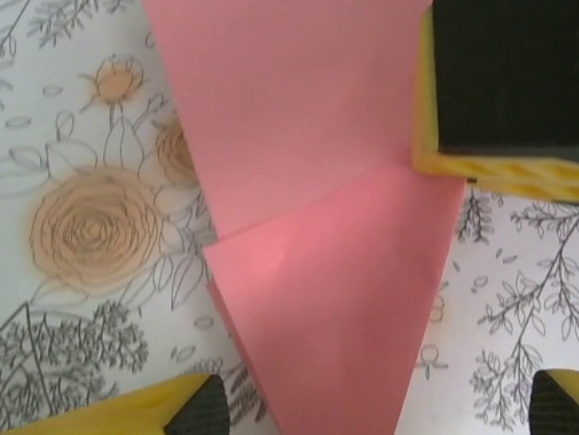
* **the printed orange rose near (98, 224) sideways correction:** Left: 0.089 m
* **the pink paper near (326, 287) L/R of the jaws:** Left
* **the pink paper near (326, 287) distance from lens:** 0.165 m
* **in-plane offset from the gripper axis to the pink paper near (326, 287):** Left: 0.015 m and down: 0.024 m
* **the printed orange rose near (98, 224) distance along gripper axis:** 0.077 m
